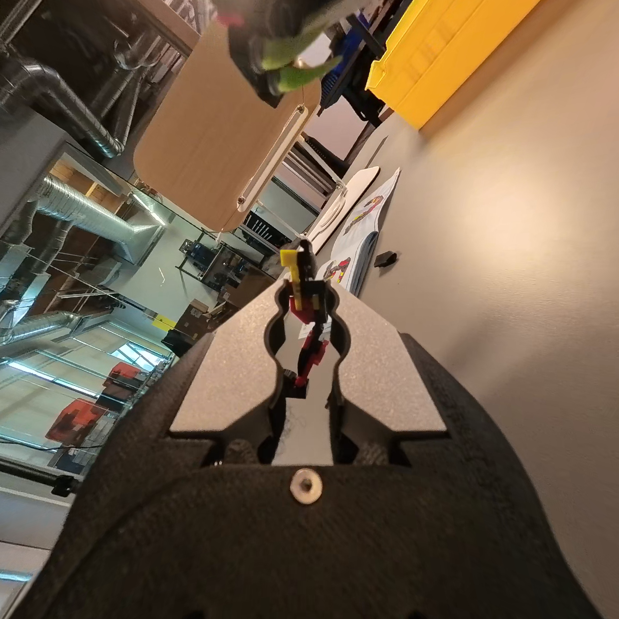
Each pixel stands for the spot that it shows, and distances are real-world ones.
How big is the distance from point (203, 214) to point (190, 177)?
7.1cm

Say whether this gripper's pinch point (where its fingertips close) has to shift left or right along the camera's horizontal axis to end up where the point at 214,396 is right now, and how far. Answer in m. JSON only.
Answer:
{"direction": "left", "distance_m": 0.027}

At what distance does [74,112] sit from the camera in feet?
7.532

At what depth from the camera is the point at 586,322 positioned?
0.348 feet

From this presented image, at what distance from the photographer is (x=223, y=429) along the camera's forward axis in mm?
64

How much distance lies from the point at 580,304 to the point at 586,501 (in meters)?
0.075

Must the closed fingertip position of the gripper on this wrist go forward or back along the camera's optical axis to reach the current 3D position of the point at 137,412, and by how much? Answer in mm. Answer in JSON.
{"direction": "back", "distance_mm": 84}

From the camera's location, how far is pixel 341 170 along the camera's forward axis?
275.6cm

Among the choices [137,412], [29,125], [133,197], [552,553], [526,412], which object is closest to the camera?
[552,553]

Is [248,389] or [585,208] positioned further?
[585,208]

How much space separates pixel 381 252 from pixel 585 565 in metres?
0.254

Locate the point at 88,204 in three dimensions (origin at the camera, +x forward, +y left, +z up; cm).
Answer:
(370.3, 314.7, 149.2)

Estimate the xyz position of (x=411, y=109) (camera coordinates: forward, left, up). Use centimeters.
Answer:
(38.3, -15.1, 29.6)

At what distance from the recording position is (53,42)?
7.695ft

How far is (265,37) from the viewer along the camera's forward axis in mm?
67

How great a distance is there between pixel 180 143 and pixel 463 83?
1.539 feet

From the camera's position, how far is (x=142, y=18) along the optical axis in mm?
2327

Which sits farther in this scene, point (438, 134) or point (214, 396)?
point (438, 134)

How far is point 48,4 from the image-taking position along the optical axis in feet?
7.110

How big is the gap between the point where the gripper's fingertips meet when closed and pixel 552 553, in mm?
129

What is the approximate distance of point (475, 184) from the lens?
215mm

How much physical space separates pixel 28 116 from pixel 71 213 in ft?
5.659

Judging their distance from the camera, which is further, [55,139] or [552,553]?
[55,139]

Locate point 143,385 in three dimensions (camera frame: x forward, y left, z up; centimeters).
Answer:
(449.5, 287.1, -131.4)

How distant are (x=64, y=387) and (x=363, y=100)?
600.4 centimetres

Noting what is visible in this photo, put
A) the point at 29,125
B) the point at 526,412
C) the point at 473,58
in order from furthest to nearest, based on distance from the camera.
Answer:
the point at 29,125 → the point at 473,58 → the point at 526,412

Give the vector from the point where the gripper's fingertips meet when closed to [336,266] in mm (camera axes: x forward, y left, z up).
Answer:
(180, -34, 40)
